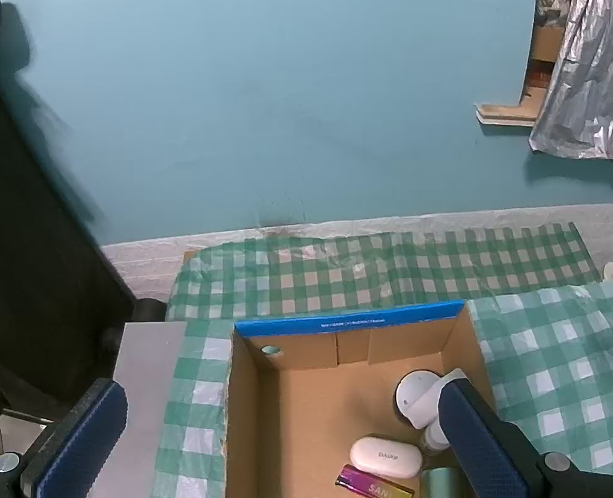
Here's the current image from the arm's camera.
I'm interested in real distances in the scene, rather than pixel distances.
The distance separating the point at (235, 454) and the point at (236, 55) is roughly twenty-five inches.
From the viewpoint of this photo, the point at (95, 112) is twenty-seven inches away.
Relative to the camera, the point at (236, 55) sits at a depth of twenty-five inches.
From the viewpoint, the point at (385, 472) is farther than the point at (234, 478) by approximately two inches.
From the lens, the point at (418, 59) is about twenty-five inches away.
